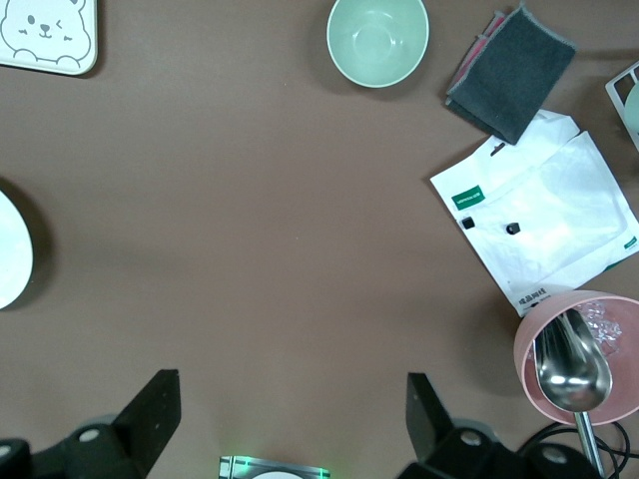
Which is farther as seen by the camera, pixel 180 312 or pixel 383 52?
pixel 180 312

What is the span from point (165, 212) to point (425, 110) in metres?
0.40

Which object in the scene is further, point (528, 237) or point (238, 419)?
point (238, 419)

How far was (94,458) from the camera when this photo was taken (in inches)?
3.76

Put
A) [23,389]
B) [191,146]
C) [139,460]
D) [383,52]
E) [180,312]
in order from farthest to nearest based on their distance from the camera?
[23,389], [180,312], [191,146], [383,52], [139,460]

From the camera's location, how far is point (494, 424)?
0.66 metres

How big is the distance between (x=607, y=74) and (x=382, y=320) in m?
0.46

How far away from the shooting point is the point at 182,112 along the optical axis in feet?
1.74

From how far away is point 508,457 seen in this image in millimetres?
103

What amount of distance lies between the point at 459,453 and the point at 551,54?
56.4cm

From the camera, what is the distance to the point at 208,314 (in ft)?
2.00

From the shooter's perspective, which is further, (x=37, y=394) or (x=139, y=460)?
(x=37, y=394)

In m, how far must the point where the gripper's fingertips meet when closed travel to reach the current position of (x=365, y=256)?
0.43

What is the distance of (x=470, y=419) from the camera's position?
2.143ft

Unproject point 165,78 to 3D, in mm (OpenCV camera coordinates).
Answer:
(-212, -220, 519)

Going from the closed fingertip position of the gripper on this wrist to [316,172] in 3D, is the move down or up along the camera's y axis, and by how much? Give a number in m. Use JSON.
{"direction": "up", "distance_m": 0.158}

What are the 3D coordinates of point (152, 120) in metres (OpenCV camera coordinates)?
(-0.236, -0.168, 0.534)

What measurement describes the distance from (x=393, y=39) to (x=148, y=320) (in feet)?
1.80

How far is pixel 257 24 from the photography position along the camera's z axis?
501mm

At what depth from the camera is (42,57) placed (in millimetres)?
511

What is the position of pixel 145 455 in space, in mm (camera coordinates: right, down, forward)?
(-55, 67, 120)

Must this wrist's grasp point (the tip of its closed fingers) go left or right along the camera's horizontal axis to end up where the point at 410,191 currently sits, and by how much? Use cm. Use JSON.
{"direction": "right", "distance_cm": 13.8}

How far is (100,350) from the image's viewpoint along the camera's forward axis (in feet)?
2.06

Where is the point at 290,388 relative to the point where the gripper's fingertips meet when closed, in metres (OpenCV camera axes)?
(-0.043, 0.186, 0.478)

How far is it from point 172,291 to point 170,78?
311 mm

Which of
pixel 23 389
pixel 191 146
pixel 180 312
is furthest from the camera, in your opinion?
pixel 23 389

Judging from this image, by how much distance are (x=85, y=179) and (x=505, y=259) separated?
2.064ft
